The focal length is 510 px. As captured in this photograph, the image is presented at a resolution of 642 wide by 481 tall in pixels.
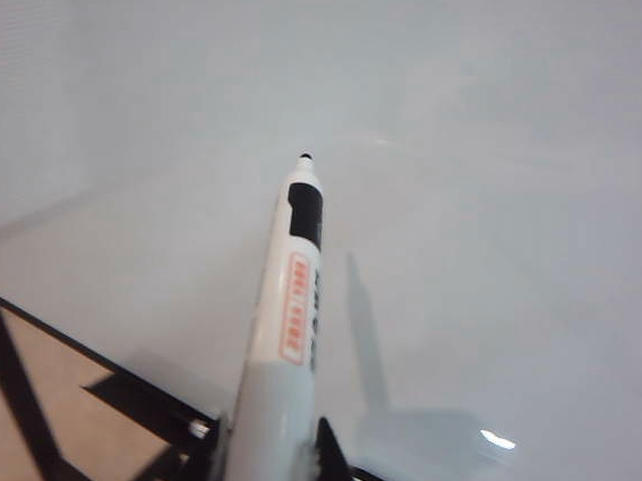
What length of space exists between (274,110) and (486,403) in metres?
0.21

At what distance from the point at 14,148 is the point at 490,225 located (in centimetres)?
44.8

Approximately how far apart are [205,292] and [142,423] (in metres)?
0.20

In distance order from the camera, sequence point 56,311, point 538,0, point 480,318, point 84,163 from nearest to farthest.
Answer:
1. point 538,0
2. point 480,318
3. point 84,163
4. point 56,311

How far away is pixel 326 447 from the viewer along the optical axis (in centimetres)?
8.8

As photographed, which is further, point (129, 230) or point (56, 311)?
point (56, 311)

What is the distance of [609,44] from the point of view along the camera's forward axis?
7.48 inches

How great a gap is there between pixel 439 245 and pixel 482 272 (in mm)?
25

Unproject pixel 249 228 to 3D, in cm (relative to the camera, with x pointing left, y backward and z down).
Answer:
(4.8, -34.8, -0.8)

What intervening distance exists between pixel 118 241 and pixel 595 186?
379 mm

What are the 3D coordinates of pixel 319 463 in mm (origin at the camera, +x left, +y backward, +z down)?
(0, -86, 37)

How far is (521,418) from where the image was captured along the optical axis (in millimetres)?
288

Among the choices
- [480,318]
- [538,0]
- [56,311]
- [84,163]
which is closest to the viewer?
[538,0]

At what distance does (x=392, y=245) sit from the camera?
28.5 cm

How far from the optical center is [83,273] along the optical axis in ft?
1.71

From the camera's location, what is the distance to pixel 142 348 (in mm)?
520

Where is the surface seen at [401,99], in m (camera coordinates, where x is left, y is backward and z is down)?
(-0.039, -0.245, -0.068)

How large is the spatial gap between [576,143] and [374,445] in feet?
0.84

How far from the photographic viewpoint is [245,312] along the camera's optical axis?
15.51 inches

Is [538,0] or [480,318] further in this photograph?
[480,318]

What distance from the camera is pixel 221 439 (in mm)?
93

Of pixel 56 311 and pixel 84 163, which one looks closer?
pixel 84 163

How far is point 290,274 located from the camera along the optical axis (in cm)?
12.5
